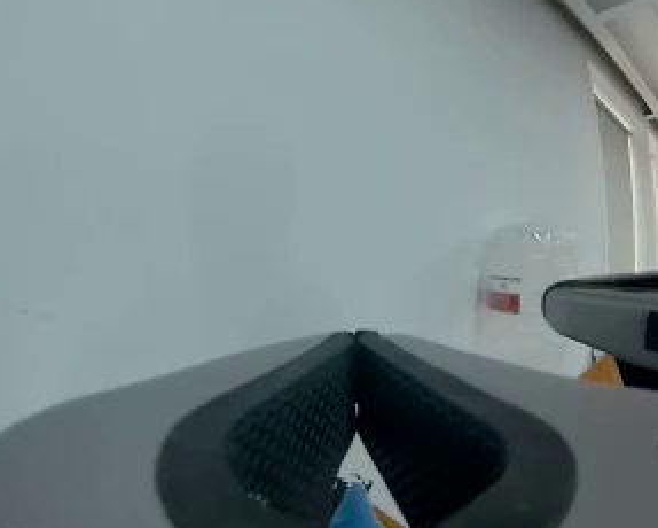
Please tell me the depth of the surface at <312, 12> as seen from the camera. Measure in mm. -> 739 mm
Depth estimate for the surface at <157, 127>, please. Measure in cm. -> 59.2 cm
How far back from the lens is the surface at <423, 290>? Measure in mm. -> 972 mm
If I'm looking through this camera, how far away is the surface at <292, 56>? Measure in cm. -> 72.3 cm
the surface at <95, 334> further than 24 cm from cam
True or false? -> True
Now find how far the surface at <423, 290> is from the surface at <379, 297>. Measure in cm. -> 15.8 cm
